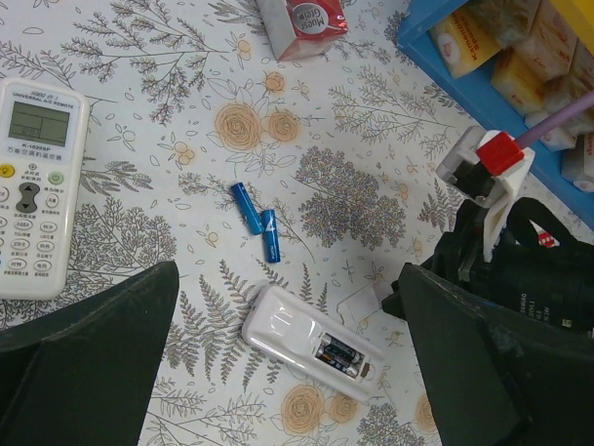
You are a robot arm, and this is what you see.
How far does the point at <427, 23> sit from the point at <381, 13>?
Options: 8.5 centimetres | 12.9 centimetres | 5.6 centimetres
5.6 centimetres

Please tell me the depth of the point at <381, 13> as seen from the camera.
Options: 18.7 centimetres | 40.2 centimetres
40.2 centimetres

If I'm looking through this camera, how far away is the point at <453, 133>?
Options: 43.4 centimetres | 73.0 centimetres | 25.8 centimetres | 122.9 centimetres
43.4 centimetres

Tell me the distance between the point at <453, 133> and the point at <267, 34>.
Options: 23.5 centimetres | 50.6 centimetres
23.5 centimetres

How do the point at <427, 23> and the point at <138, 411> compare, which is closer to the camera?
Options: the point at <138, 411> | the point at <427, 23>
the point at <138, 411>

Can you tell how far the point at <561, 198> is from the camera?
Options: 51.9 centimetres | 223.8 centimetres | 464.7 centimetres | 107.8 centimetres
51.9 centimetres

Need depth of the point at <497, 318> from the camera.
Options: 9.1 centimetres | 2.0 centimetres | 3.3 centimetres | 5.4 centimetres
9.1 centimetres

